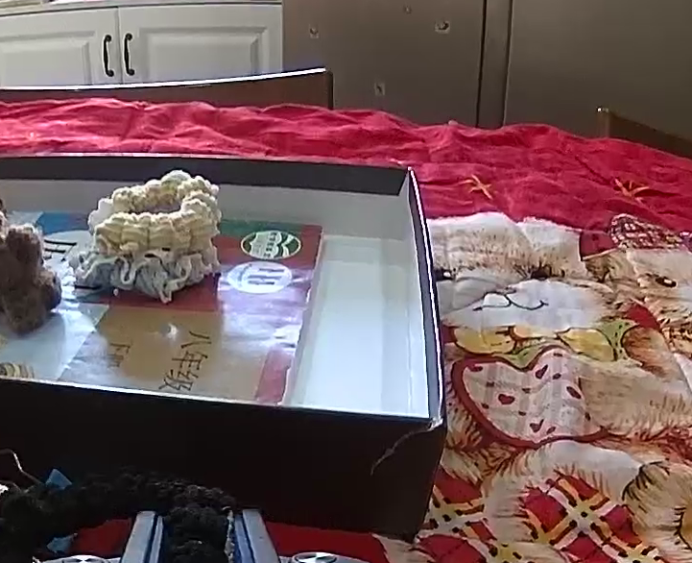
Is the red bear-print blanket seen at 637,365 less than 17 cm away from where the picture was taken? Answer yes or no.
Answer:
No.
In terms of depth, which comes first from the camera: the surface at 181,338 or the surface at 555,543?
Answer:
The surface at 555,543.
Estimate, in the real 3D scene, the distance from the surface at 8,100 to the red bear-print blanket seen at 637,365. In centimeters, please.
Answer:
72.8 cm.
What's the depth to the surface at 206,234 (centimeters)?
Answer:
30.5 cm.
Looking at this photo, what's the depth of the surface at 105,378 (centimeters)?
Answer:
24.9 cm.
